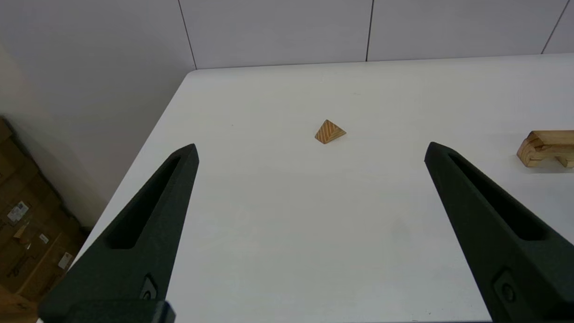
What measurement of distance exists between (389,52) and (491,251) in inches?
27.03

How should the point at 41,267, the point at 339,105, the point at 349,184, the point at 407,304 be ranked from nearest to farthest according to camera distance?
the point at 407,304 < the point at 349,184 < the point at 339,105 < the point at 41,267

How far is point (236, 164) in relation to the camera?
1.441 feet

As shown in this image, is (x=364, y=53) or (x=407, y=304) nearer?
(x=407, y=304)

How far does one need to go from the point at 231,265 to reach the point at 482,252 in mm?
271

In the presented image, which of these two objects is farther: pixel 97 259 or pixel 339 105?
pixel 339 105

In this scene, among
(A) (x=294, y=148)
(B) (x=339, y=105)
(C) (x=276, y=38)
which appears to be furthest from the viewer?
(C) (x=276, y=38)

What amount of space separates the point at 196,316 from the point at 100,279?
250 mm

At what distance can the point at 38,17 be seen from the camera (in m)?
0.65

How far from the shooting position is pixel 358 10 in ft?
2.06

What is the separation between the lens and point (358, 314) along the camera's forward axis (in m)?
0.27

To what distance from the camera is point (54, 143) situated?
0.91 m

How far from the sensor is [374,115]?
20.53 inches

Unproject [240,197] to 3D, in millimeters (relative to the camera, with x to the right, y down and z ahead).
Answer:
(-60, 46, 389)

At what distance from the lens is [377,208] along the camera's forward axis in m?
0.36

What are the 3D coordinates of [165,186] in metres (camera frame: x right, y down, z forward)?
(-0.038, 0.008, 0.095)

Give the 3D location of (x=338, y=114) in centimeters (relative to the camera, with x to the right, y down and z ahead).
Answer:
(9.1, -8.3, 53.0)

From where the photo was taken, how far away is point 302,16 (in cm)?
63.9

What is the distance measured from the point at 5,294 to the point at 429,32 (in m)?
1.35

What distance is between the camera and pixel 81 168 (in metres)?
0.97

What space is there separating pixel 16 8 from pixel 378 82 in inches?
29.99

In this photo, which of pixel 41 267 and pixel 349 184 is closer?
pixel 349 184

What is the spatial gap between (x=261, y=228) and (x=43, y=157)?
3.171 ft
